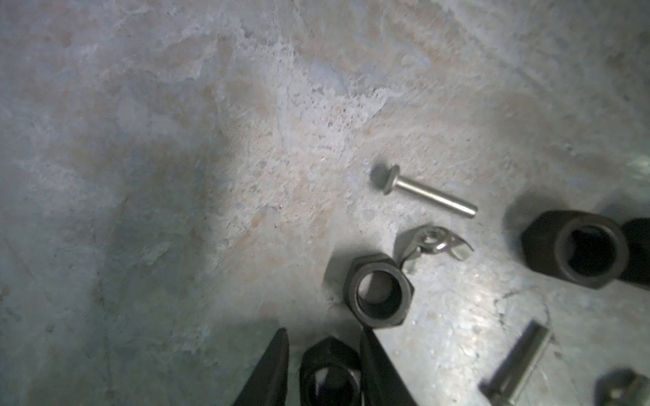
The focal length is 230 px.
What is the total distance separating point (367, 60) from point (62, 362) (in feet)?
0.638

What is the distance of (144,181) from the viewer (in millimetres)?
106

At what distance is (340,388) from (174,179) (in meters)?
0.108

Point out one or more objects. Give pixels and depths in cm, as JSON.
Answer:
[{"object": "chunky black metal hex nut", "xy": [330, 375], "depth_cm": 8.6}, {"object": "grey marbled desk", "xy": [176, 176], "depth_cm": 10.4}]

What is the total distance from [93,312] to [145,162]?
0.073 metres

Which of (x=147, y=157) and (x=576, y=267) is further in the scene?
(x=147, y=157)

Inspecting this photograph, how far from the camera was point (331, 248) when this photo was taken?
96mm

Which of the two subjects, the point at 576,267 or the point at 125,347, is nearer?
the point at 576,267

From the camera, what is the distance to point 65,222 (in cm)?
11.1

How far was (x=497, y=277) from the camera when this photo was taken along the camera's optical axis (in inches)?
3.51

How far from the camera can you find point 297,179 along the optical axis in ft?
0.320

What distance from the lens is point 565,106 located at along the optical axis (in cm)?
8.6

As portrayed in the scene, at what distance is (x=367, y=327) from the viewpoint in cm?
8.8

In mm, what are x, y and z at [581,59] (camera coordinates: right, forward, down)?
(98, 86, -52)

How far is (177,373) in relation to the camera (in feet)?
0.341

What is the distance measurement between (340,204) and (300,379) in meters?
0.065

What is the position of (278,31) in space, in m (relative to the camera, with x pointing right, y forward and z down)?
(-0.019, 0.099, -0.071)
